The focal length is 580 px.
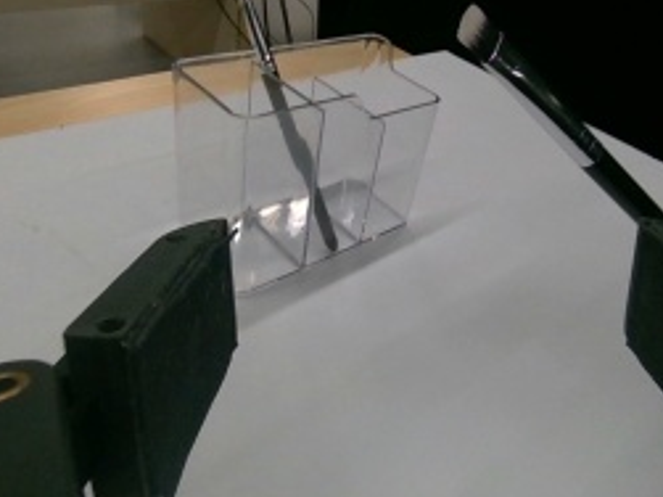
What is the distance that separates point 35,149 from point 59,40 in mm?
1779

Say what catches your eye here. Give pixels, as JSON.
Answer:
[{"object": "clear plastic organizer", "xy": [209, 144]}]

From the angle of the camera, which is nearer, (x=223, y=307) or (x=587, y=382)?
(x=223, y=307)

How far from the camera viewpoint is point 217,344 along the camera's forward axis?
9.5cm

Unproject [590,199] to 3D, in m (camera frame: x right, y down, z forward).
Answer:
(0.191, -0.036, 0.407)

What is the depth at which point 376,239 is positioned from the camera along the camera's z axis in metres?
0.34

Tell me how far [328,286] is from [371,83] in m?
0.12

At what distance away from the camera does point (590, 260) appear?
13.81 inches

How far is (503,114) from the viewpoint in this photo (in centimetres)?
50.4

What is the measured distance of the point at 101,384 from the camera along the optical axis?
69mm

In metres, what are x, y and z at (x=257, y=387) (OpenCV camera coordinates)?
(-0.031, 0.059, 0.253)

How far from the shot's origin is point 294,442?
0.23m

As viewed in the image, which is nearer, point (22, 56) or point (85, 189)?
point (85, 189)

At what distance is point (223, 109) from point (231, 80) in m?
0.05

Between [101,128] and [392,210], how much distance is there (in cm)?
20.9

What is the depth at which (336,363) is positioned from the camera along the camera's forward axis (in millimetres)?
267

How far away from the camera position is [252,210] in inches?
10.29

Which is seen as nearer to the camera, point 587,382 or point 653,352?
point 653,352
